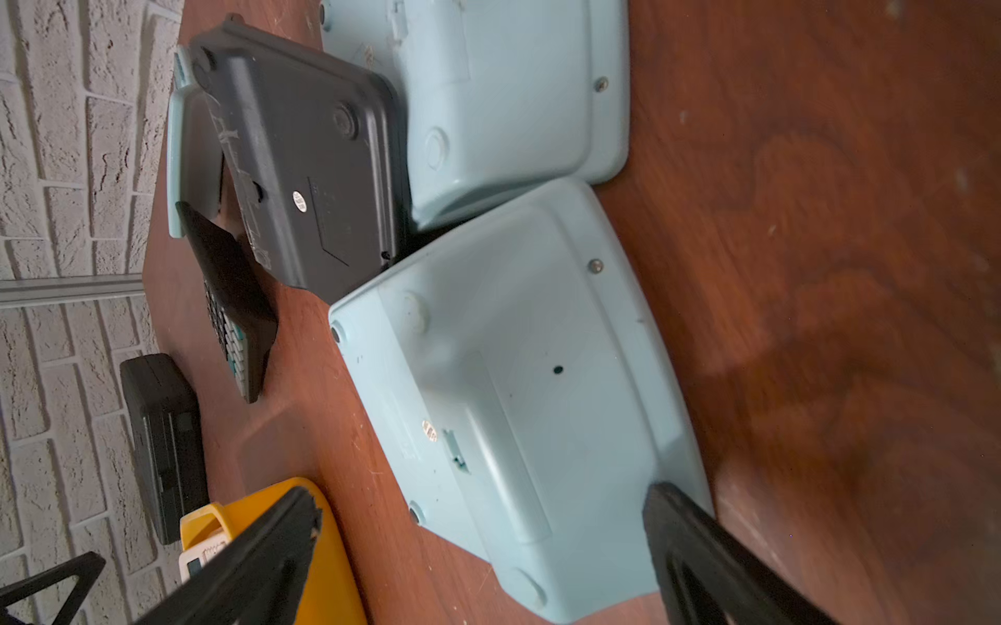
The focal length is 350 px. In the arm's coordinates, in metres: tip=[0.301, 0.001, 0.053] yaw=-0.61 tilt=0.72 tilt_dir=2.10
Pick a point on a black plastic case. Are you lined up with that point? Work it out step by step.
Black plastic case: pixel (307, 115)
Going straight down, the gripper lands at: (504, 489)
Gap right in the picture: about -0.088 m
Gap up in the picture: about 0.108 m
Picture right, in the arm's axes = (cos(yaw), sin(yaw)) = (cos(-0.61), sin(-0.61)) = (0.820, -0.573)
Picture up, in the arm's axes = (-sin(yaw), cos(yaw)) = (0.573, 0.820)
Move = gap right * picture right + gap up * picture up = -0.088 * (0.820, -0.573) + 0.108 * (0.573, 0.820) = (-0.010, 0.139) m
Goal = tip + move = (0.301, 0.001) + (-0.010, 0.139) = (0.291, 0.140) m
Distance to move = sqrt((-0.010)^2 + 0.139^2) = 0.139 m
Lined up (within 0.02 m)? 0.139 >= 0.02, so no
